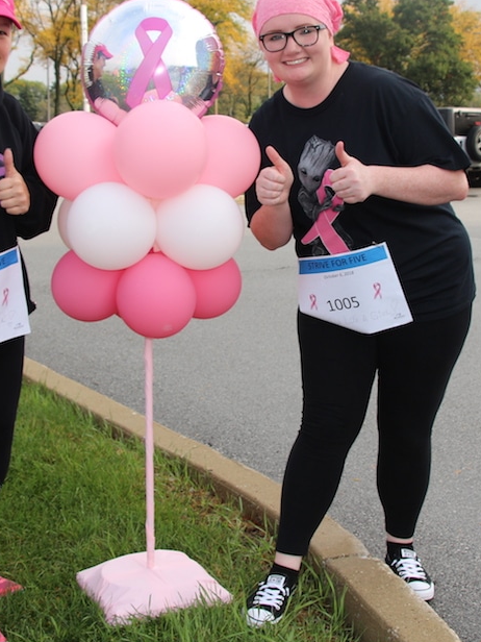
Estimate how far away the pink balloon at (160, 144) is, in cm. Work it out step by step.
Edges: (160, 100), (160, 200)
Physical size ≈ 26.0 cm
Apparent size = 200 - 100 = 100 px
Focal length ≈ 950 px
Distance = focal length × physical size / apparent size = 950 × 26.0 / 100 = 247.0 cm
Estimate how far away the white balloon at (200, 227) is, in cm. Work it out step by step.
Edges: (156, 227), (244, 227)
Physical size ≈ 23.8 cm
Apparent size = 244 - 156 = 88 px
Distance = focal length × physical size / apparent size = 950 × 23.8 / 88 = 256.9 cm
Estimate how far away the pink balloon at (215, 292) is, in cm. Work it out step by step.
Edges: (233, 258), (194, 317)
Physical size ≈ 20.6 cm
Apparent size = √((233 - 194)² + (317 - 258)²) = 71 px
Distance = focal length × physical size / apparent size = 950 × 20.6 / 71 = 275.6 cm
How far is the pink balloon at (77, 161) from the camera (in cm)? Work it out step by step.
Edges: (71, 111), (71, 200)
Physical size ≈ 24.1 cm
Apparent size = 200 - 111 = 89 px
Distance = focal length × physical size / apparent size = 950 × 24.1 / 89 = 257.2 cm
